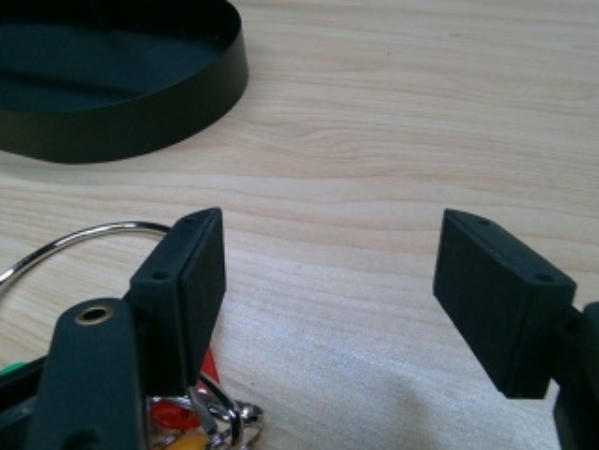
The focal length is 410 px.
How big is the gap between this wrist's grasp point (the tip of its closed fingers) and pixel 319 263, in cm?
4.3

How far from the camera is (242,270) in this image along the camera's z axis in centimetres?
15.4

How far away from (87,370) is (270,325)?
3.43 inches

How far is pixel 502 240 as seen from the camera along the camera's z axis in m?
0.08

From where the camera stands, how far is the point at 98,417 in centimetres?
4.7

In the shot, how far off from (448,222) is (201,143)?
0.15m

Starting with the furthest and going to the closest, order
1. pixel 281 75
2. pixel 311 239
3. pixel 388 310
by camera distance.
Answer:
pixel 281 75
pixel 311 239
pixel 388 310

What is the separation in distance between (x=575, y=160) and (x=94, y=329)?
20.7cm

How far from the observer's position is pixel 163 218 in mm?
175

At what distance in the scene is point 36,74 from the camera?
0.27m

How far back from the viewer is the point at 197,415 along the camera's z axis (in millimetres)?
100

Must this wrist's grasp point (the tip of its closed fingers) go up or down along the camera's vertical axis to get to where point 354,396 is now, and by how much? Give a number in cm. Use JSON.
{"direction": "down", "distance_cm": 4.5}

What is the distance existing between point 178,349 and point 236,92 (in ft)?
0.62

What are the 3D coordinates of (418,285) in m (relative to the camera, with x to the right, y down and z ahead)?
(0.043, 0.022, 0.146)

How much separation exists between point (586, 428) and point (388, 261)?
0.10 meters

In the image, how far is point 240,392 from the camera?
4.86 inches

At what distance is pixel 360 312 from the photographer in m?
0.14

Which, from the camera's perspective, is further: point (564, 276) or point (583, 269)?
point (583, 269)

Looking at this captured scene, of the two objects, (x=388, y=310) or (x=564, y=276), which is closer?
(x=564, y=276)

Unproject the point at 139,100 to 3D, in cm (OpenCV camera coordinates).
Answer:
(-7.3, -5.7, 18.6)

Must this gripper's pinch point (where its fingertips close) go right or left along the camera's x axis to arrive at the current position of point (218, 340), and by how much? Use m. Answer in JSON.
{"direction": "left", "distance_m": 0.035}

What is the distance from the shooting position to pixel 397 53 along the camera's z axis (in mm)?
266

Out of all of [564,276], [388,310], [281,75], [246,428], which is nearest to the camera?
[564,276]

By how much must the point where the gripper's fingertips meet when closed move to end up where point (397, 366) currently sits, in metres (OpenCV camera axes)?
(0.022, 0.038, 0.014)

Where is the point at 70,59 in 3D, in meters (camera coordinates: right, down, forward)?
(-0.162, -0.117, 0.284)

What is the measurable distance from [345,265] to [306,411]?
0.179 feet

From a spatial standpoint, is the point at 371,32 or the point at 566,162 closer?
the point at 566,162
